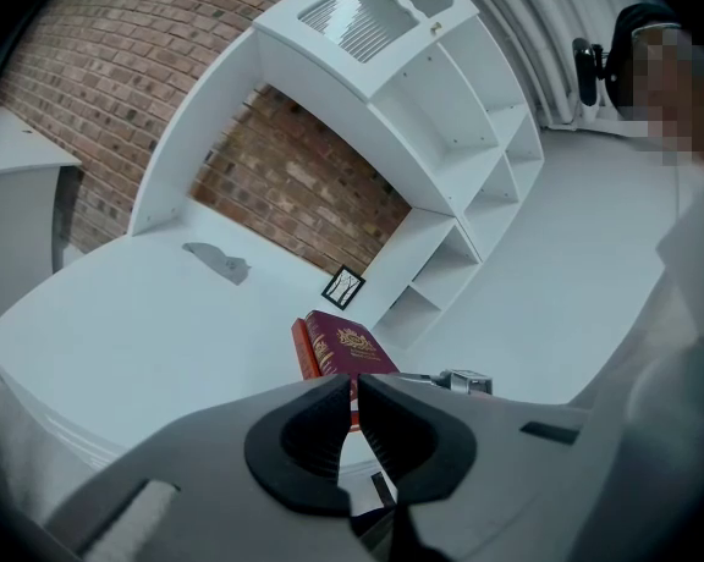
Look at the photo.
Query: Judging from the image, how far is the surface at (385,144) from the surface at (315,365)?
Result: approximately 0.548 m
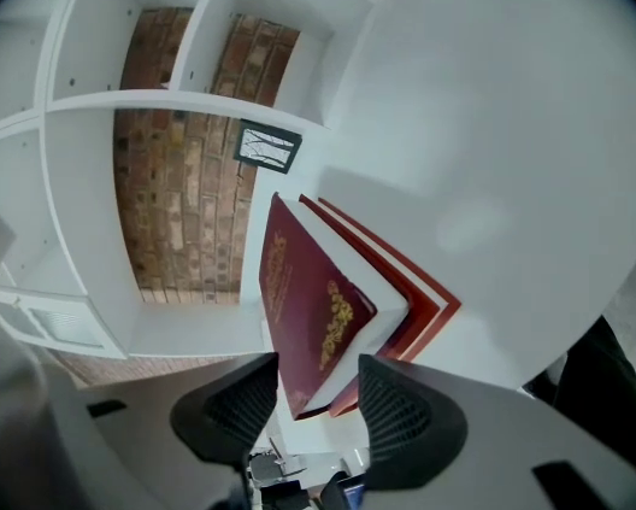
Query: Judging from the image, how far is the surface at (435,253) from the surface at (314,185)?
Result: approximately 0.254 m
